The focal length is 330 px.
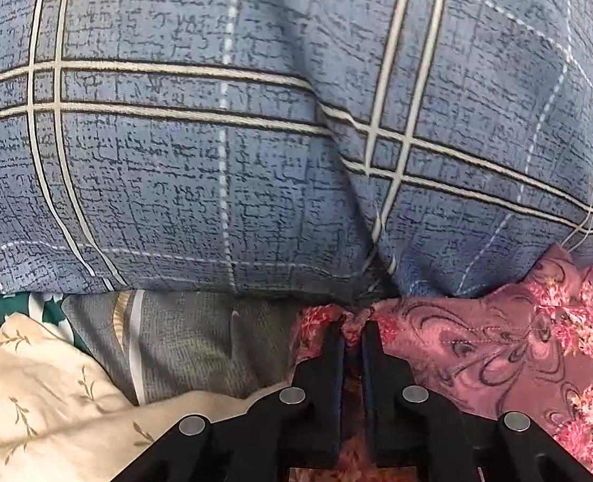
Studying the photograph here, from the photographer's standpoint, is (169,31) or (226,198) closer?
(169,31)

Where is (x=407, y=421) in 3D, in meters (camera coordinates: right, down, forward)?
(0.024, 0.042, 0.065)

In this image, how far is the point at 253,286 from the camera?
15.0 cm

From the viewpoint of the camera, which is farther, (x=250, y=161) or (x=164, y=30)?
(x=250, y=161)

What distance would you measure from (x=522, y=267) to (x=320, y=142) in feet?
0.413

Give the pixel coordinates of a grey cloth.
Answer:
[198,341]

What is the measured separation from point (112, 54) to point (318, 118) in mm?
73

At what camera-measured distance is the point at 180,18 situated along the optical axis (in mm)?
76

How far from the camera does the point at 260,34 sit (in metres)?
0.082

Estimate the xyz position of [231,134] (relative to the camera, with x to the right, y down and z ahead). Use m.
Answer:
(-0.022, -0.033, 0.100)

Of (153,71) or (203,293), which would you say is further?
(203,293)

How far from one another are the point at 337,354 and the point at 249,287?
6.7 cm

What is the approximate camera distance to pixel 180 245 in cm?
12.9

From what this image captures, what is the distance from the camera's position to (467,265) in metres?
0.139

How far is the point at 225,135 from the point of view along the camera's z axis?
0.100 metres

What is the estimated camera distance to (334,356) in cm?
9.2

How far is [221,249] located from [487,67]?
0.122 metres

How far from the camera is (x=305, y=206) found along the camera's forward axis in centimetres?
11.9
